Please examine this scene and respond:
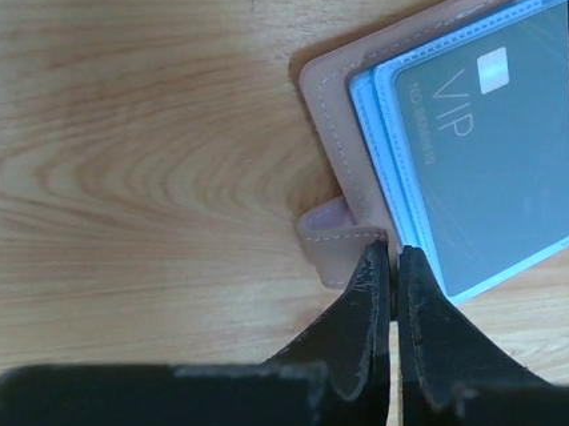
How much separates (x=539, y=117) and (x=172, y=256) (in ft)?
0.344

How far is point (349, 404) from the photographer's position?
1.59 inches

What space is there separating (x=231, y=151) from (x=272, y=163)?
0.036 feet

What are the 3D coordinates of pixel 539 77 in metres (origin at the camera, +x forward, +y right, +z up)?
(0.142, 0.067, 0.036)

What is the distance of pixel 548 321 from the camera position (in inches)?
8.97

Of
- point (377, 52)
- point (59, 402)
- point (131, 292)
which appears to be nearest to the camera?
point (59, 402)

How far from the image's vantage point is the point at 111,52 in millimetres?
123

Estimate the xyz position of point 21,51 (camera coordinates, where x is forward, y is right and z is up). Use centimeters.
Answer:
(11.9, -4.9, 3.1)

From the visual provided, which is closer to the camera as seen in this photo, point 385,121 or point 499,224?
point 385,121

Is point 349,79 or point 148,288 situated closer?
point 349,79

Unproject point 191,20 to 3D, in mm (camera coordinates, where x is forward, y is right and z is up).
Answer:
(123, -19, 40)

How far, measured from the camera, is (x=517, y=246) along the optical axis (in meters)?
0.178

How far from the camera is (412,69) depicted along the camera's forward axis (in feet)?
0.431

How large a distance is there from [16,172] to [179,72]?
0.039 m

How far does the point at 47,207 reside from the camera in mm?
139

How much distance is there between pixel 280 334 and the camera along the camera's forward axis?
0.184 meters

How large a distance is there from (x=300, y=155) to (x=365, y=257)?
0.033 m

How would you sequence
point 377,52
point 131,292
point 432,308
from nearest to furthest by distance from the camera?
point 432,308
point 377,52
point 131,292

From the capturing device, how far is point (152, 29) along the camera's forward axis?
0.122 meters

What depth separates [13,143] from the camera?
0.424ft

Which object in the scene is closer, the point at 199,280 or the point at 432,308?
the point at 432,308

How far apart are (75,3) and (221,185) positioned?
51mm
